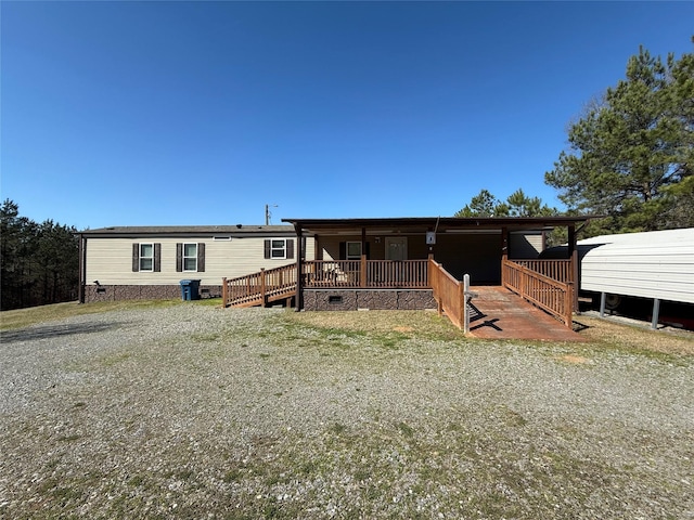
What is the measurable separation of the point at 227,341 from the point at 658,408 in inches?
284

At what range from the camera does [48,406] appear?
3.82 m

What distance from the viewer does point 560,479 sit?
2436 millimetres

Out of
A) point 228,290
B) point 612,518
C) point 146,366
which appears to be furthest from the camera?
point 228,290

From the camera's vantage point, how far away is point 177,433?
3.15 meters

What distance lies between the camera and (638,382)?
443 centimetres

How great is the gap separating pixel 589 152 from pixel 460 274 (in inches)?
405

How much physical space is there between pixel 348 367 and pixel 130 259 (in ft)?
48.7

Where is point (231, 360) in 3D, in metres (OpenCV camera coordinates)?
(-2.12, 1.84, 5.62)

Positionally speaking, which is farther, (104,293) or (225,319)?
(104,293)

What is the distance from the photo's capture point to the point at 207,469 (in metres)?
2.59

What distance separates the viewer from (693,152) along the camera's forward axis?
491 inches

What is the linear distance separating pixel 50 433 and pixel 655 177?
22088 millimetres

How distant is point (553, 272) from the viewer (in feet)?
35.8

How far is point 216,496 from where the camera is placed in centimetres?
228

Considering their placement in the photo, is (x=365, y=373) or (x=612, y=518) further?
(x=365, y=373)

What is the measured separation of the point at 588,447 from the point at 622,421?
88 centimetres

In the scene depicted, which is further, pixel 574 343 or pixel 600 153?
pixel 600 153

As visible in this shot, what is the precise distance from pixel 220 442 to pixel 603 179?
19.2 metres

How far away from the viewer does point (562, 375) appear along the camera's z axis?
4.71 m

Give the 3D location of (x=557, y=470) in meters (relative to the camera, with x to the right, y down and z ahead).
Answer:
(1.75, 1.75, 2.54)

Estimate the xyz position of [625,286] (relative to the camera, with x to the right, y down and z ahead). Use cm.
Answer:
(827, 79, 910)

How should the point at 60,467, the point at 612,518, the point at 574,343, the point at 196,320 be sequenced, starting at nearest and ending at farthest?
the point at 612,518 → the point at 60,467 → the point at 574,343 → the point at 196,320
